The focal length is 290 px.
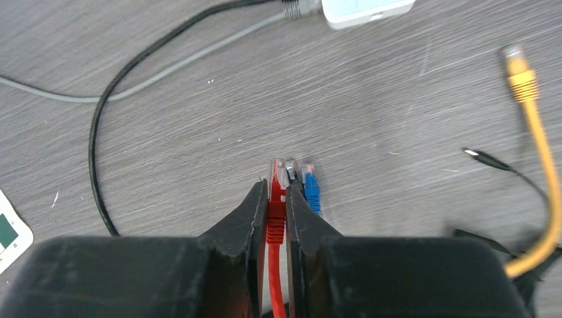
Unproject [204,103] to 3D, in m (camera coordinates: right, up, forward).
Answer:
(-0.078, 0.056, 0.286)

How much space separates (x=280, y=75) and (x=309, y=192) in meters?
0.110

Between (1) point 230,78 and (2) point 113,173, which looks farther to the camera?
(2) point 113,173

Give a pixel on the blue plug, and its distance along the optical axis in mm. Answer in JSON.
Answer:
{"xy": [310, 187], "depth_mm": 258}

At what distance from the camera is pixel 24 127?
1.127 ft

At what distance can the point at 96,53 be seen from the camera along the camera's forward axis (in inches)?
12.06

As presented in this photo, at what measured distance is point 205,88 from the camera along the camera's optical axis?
283 millimetres

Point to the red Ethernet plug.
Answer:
(275, 172)

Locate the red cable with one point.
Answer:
[273,265]

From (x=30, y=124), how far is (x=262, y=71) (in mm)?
296

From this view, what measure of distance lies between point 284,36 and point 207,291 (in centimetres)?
25.2

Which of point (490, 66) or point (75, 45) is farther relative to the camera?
point (75, 45)

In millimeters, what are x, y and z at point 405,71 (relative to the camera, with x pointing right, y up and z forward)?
(103, 74, 240)

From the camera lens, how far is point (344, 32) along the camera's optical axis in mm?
247

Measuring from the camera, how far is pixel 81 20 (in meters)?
0.305

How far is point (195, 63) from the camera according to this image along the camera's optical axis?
11.09 inches

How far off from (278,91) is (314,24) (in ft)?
0.214

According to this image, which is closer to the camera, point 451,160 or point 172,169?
point 451,160

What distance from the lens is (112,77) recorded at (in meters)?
0.306

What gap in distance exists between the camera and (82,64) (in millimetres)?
312
